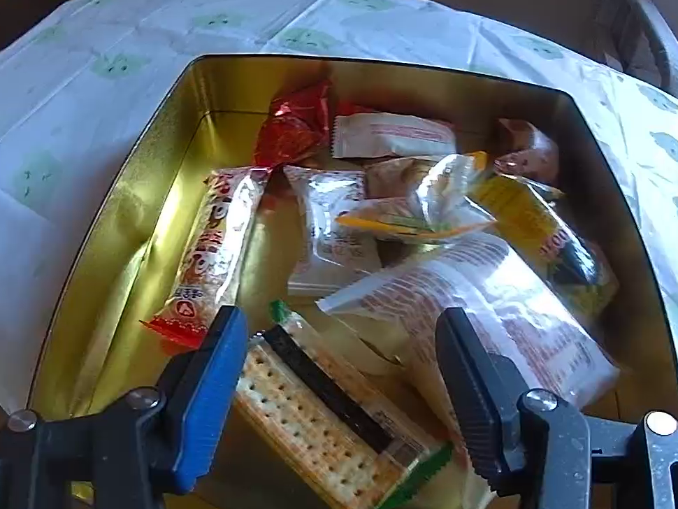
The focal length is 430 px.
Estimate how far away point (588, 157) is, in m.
0.248
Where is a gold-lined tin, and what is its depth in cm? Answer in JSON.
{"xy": [112, 218], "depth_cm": 19.9}
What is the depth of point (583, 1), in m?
1.092
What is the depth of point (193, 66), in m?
0.275
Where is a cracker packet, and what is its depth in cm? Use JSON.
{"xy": [335, 421], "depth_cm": 16.0}
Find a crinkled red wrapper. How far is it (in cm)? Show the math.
Pixel: (293, 127)
Edges: (256, 139), (330, 114)
Apparent size = sqrt((330 - 256)^2 + (139 - 114)^2) = 78 px
Real size: about 5.2 cm
Distance from the camera = focal length * real size / apparent size = 430 * 5.2 / 78 = 28.7 cm
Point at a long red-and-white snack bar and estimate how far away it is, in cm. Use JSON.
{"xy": [214, 245], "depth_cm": 20.2}
